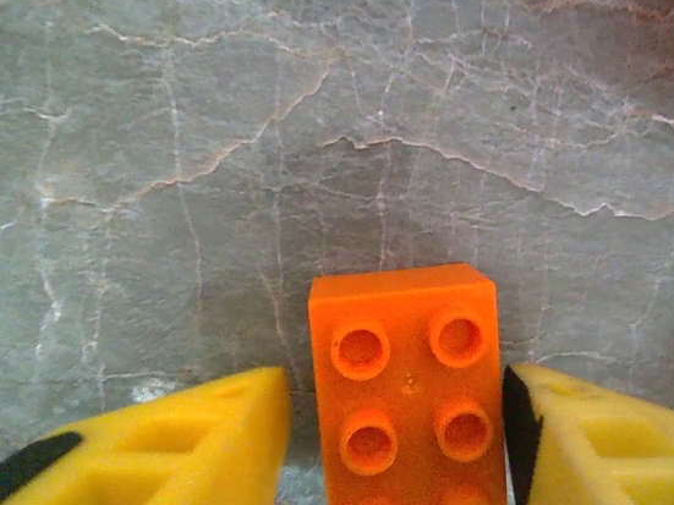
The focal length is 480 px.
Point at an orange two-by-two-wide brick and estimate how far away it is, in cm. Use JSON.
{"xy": [406, 352], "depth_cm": 8.1}
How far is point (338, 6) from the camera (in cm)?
9.4
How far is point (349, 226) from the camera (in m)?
0.10
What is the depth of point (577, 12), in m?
0.10
